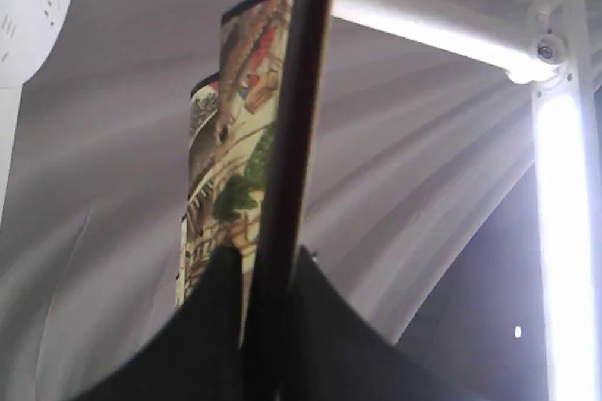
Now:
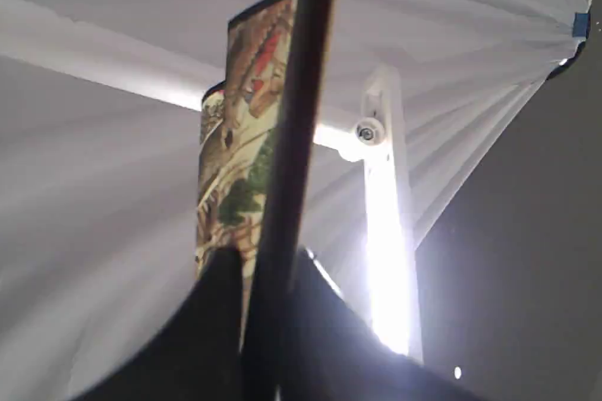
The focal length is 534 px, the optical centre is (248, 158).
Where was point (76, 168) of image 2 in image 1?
[163, 106]
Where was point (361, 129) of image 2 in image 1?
[540, 46]
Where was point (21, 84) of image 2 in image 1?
[113, 21]
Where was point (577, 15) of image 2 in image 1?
out of view
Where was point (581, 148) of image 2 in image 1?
out of view
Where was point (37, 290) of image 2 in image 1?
[125, 221]
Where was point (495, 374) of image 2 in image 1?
hidden
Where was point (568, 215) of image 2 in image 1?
out of view
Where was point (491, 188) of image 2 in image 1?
hidden
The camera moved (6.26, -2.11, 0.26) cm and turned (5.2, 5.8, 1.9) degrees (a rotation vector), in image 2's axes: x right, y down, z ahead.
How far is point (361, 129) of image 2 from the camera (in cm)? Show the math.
Same point in image 1: (540, 46)
Lens distortion: small
With the camera's turn undone = (540, 46) rotated by (-5.2, -5.8, -1.9) degrees = (467, 92)
Disparity in x = 467 − 361 = 106 px
Pixels from centre = 467 − 248 = 219 px
Depth = (focal length × move right − pixels from centre × move ahead) ÷ disparity = (534 × 6.26 − 219 × 0.26) ÷ 106 = (3342.84 − 56.94) ÷ 106 = 3285.9 ÷ 106 = 31.0 cm
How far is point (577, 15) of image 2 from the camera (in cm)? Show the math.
Same point in image 1: out of view, so can't triangulate
Estimated depth ≈ 121.0 cm
